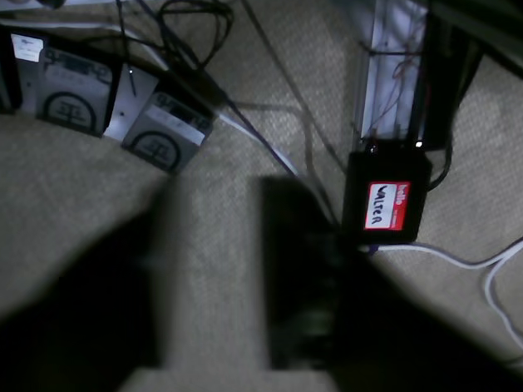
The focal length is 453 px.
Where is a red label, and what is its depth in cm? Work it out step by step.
Pixel: (388, 204)
Edge pixels: (365, 204), (407, 208)
Apparent span = sqrt((407 - 365)**2 + (208 - 204)**2) = 42 px
Actual span ~ 5.6 cm
Distance = focal length * actual span / apparent span = 453 * 5.6 / 42 = 60.4 cm
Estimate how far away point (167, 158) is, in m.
0.634
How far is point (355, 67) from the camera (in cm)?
59.7
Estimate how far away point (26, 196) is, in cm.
71.8
